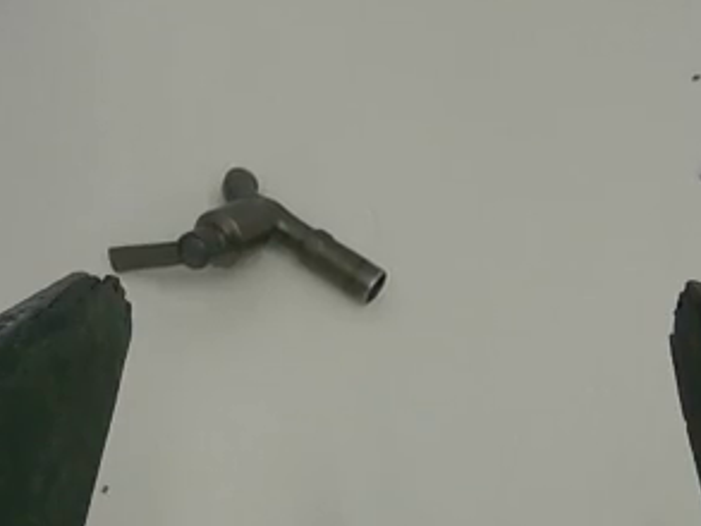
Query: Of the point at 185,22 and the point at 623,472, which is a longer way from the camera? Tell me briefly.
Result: That would be the point at 185,22.
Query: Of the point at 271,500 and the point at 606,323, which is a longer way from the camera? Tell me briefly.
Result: That would be the point at 606,323.
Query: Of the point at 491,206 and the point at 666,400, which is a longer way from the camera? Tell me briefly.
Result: That would be the point at 491,206.
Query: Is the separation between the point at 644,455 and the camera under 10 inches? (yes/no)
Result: No
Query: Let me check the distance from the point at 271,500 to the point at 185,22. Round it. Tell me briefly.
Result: I get 13 inches.
